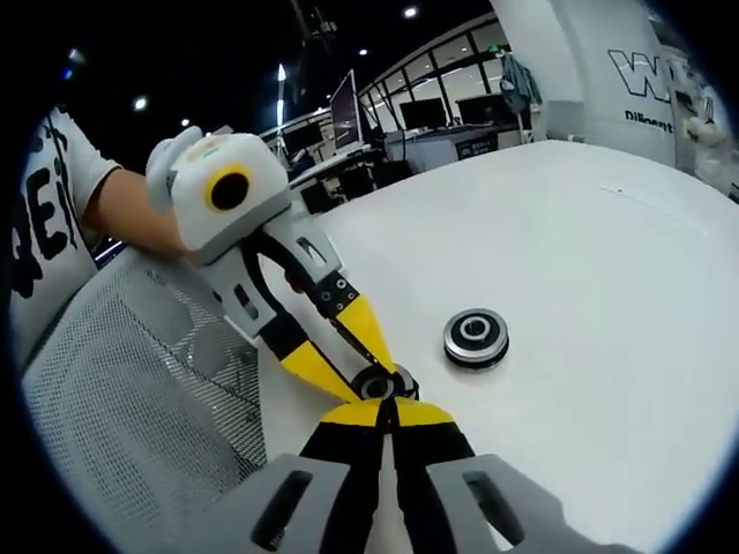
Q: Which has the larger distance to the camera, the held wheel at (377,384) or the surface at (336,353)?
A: My answer is the surface at (336,353).
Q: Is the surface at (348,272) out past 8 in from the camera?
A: yes
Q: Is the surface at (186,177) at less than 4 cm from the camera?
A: no
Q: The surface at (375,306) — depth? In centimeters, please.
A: Roughly 22.7 cm from the viewpoint.
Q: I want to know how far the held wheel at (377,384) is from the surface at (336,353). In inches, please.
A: I get 2.6 in.
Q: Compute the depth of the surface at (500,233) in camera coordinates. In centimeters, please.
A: Roughly 26.0 cm from the viewpoint.
